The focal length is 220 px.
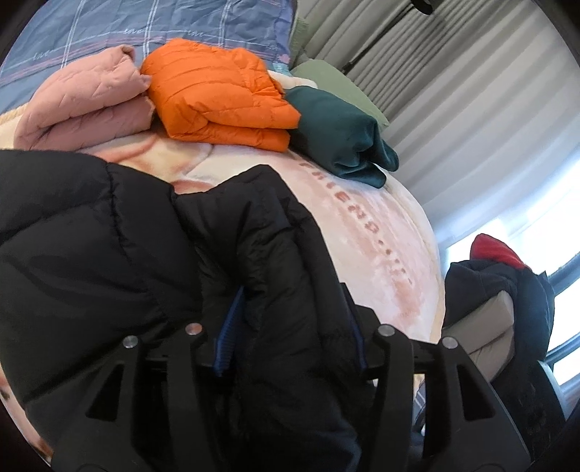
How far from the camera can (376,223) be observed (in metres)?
0.364

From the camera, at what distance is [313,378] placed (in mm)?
77

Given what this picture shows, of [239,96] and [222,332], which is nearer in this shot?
[222,332]

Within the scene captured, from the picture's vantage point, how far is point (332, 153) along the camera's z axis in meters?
0.355

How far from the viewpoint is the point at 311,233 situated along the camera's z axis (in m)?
0.125

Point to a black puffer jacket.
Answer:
[90, 254]

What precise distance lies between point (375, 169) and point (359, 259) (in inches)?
10.24

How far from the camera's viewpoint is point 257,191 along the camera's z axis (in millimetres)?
133

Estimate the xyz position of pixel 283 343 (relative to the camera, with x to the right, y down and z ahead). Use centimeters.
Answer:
(-0.3, 5.0, 9.0)

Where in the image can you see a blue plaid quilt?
[144,28]

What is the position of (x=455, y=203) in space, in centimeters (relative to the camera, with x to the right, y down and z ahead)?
(80.0, -13.7, 85.3)

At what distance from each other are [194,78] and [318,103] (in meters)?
0.230

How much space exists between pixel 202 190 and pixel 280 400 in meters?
0.223

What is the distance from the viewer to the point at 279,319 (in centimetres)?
9.7

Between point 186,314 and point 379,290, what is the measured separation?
255 millimetres

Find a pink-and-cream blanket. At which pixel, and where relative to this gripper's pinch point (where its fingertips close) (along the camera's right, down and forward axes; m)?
(362,225), offset (0.115, -0.044, 0.213)

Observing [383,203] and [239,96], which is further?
[383,203]

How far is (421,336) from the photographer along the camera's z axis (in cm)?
28.8

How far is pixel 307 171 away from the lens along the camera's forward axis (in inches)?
14.18

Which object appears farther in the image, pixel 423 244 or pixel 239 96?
pixel 423 244
